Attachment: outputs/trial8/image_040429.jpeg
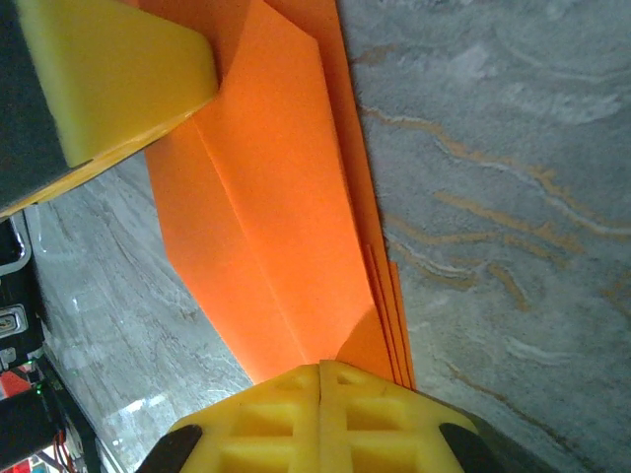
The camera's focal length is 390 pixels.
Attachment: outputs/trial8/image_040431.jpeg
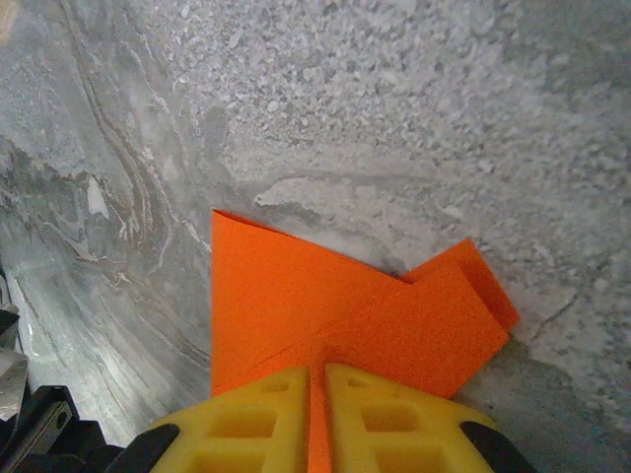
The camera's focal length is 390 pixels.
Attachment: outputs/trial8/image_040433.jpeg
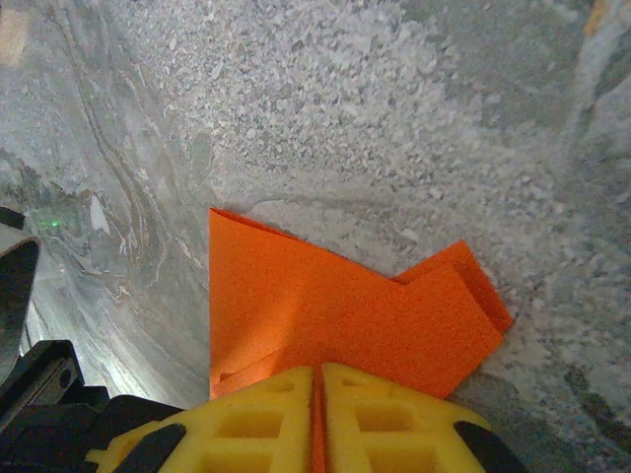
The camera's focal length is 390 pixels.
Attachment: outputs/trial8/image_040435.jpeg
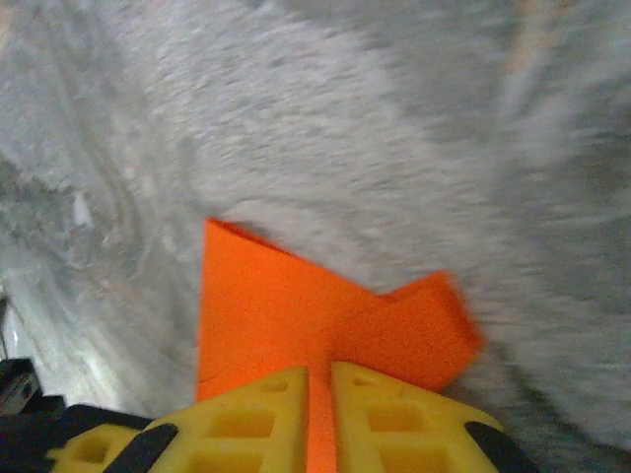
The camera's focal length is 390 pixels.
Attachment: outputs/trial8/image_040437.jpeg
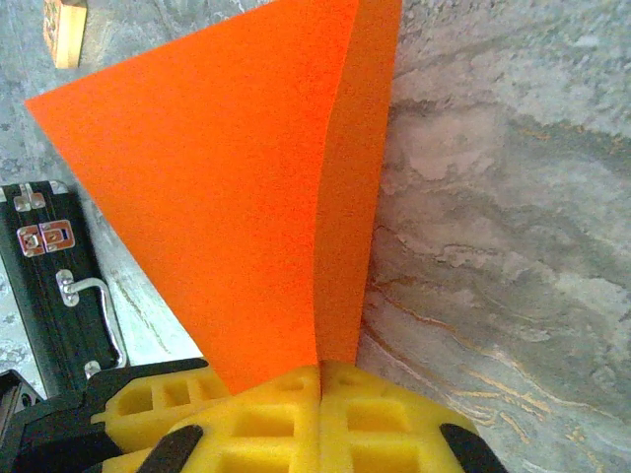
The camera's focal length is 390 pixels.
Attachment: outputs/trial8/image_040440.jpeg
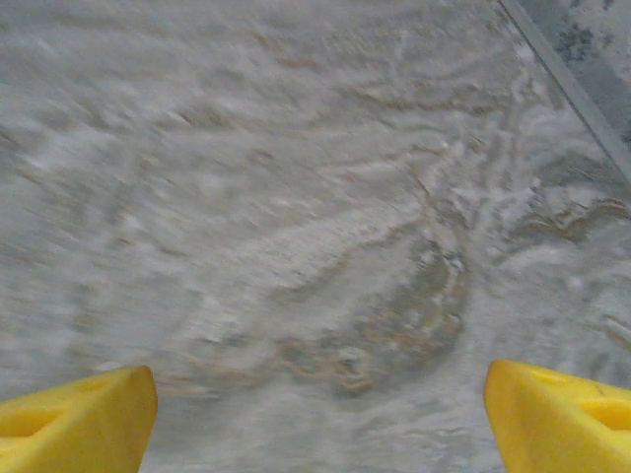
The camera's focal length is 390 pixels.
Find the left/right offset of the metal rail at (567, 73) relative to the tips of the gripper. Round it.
right by 0.22m
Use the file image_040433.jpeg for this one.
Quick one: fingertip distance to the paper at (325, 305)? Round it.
0.02m
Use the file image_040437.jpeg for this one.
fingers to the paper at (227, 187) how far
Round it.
0.06m
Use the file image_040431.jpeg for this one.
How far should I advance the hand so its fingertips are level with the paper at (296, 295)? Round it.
0.01m
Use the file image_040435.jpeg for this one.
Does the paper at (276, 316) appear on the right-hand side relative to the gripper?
no
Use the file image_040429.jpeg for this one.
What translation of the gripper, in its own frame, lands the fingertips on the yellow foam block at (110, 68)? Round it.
left by 0.04m, up by 0.07m and forward by 0.02m
